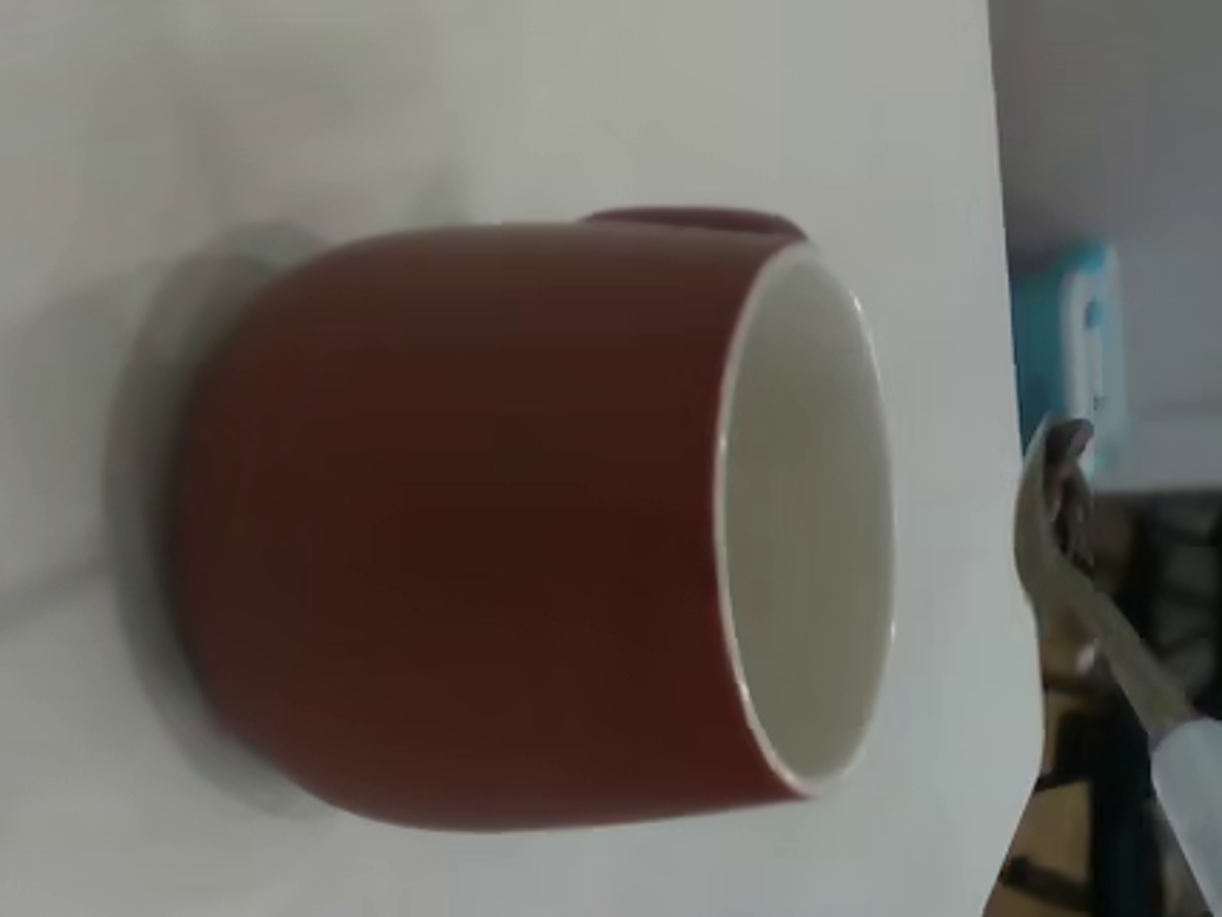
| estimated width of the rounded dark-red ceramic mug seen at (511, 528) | 11.0 cm |
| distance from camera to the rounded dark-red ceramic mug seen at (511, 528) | 22.2 cm |
